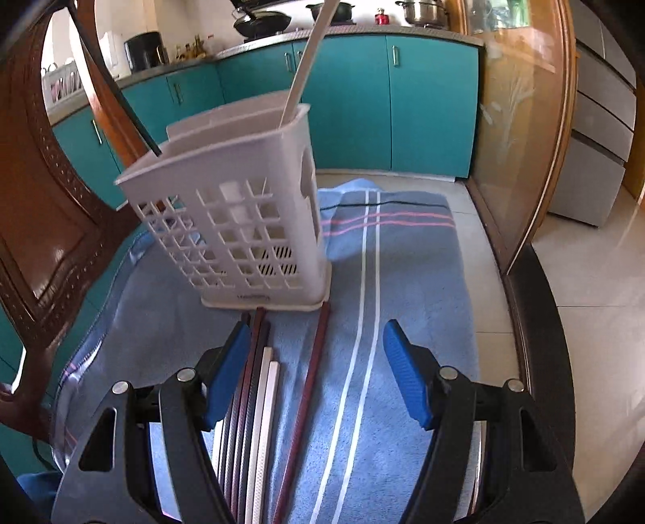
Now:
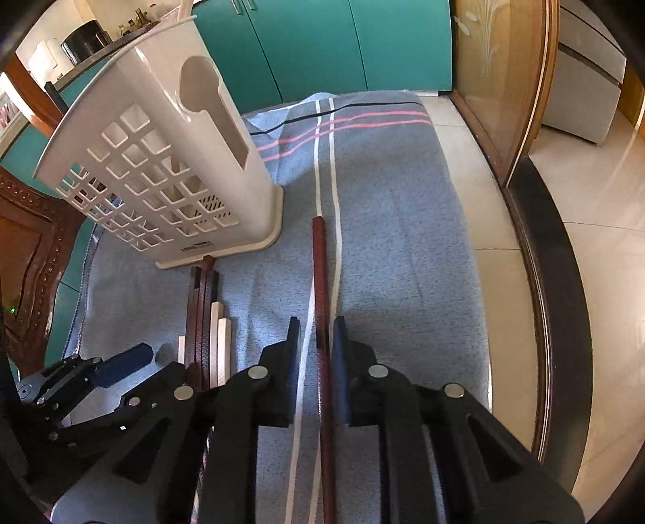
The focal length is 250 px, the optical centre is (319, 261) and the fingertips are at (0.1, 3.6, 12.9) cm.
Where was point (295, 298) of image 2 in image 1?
[340, 354]
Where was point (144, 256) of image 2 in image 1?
[193, 290]
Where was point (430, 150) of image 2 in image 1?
[452, 253]
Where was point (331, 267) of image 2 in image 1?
[369, 335]
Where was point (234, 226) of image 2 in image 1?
[297, 289]
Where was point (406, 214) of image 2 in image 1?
[429, 302]
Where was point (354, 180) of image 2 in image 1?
[392, 270]
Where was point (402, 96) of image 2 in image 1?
[433, 198]
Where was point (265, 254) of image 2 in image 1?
[314, 316]
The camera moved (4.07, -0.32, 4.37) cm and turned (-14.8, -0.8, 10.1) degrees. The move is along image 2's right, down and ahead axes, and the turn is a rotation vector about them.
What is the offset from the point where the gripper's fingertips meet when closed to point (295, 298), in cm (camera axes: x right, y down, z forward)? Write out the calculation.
Match in image 1: (340, 354)
Lens distortion: small
With the camera's turn undone = (340, 354) rotated by (14.8, 0.8, -10.1) degrees = (352, 281)
Shift in x = 352 − 295 = 57 px
Pixels from centre = 352 − 319 = 33 px
Depth = (focal length × move right − pixels from centre × move ahead) / shift = (250 × 4.07 − 33 × 4.37) / 57 = (1017.5 − 144.21) / 57 = 873.29 / 57 = 15.3 cm
Right of the camera = (x − centre x) × depth / focal length = (295 − 319) × 15.3 / 250 = -1.5 cm
Down from the camera = (y − centre y) × depth / focal length = (298 − 261) × 15.3 / 250 = 2.3 cm
Offset = (right, down, depth) − fingertips = (-1.5, 2.3, 15.3) − (0.1, 3.6, 12.9) = (-1.6, -1.3, 2.4) cm
Between the fingers? no
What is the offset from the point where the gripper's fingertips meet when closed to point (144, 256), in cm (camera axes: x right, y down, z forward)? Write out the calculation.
Match in image 1: (193, 290)
Lens distortion: too large to triangulate
Depth ≈ 21.3 cm
Right of the camera ≈ -18.1 cm
Down from the camera ≈ -0.6 cm
Offset = (right, down, depth) − fingertips = (-18.1, -0.6, 21.3) − (0.1, 3.6, 12.9) = (-18.2, -4.2, 8.4) cm
Between the fingers? no
